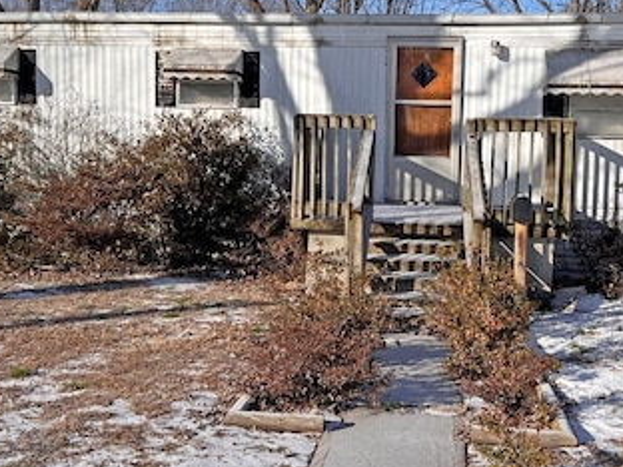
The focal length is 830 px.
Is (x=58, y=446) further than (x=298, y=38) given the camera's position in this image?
No

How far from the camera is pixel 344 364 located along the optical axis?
4796 millimetres

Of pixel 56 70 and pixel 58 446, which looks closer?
pixel 58 446

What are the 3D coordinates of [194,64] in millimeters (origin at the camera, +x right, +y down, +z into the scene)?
(-1368, -1982, 9646)

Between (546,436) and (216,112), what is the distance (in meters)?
6.64

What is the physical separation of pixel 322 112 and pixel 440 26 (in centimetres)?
169

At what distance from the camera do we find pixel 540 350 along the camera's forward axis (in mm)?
6266

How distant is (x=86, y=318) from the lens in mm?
7332

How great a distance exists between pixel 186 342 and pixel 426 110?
4.64m

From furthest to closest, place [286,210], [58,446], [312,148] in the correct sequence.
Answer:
1. [286,210]
2. [312,148]
3. [58,446]

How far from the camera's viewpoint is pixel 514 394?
179 inches

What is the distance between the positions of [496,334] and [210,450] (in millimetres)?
1959

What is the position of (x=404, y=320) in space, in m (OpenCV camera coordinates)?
(0.78, 0.72, 6.94)

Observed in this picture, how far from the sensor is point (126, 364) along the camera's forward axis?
5.78 metres

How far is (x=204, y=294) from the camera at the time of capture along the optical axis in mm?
8500

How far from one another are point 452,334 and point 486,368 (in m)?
0.33

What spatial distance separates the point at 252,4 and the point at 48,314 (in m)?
15.9

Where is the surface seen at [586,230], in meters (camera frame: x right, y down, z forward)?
(3.09, -0.04, 9.25)

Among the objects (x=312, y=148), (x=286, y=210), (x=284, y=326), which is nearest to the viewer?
(x=284, y=326)

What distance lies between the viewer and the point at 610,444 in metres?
4.24

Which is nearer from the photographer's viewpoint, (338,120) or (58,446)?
(58,446)

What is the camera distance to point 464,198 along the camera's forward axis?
8.85 m

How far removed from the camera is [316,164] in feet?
26.2
